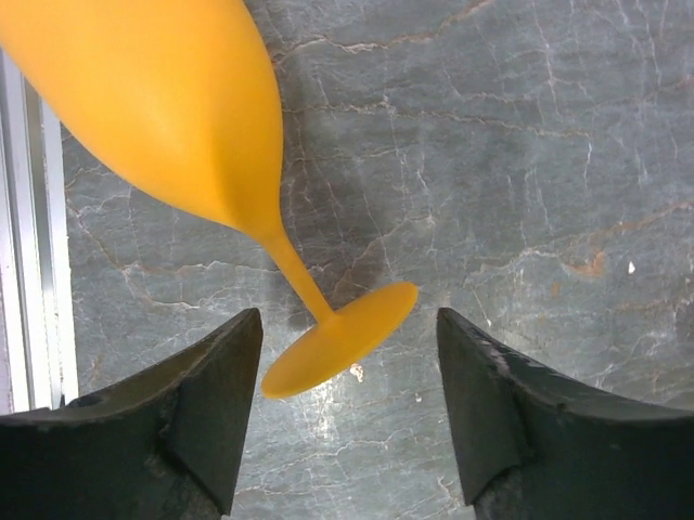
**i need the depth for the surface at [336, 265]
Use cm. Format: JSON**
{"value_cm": 20.8}

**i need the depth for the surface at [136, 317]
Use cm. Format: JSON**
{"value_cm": 21.6}

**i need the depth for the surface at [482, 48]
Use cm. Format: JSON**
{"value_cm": 19.0}

